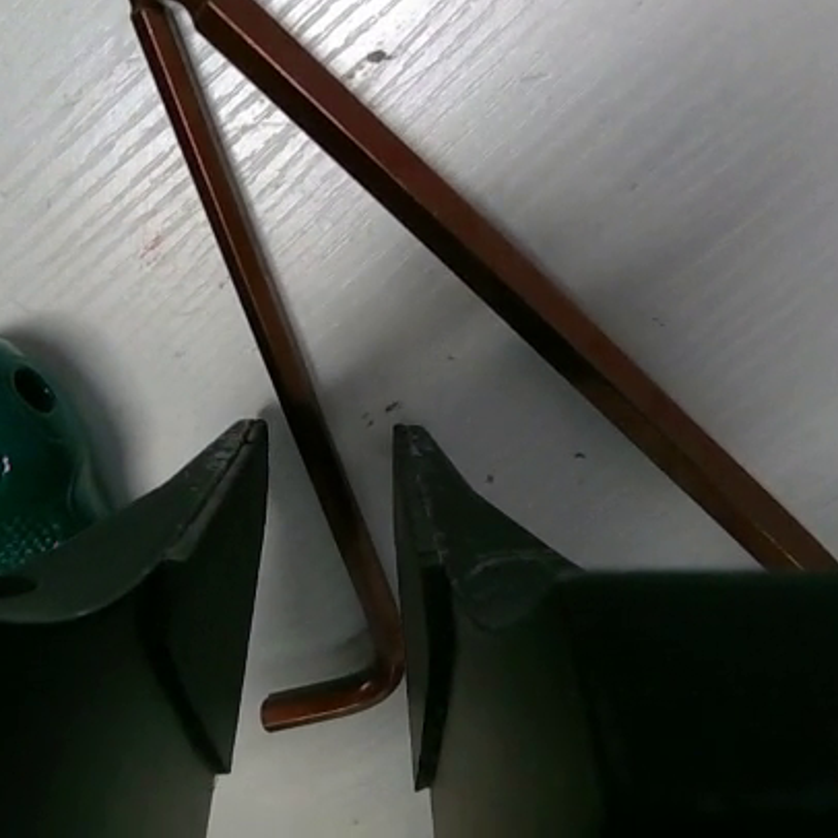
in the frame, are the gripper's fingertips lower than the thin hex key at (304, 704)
no
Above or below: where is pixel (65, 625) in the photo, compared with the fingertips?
below
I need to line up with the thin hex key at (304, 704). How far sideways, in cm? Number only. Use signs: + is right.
-0.5
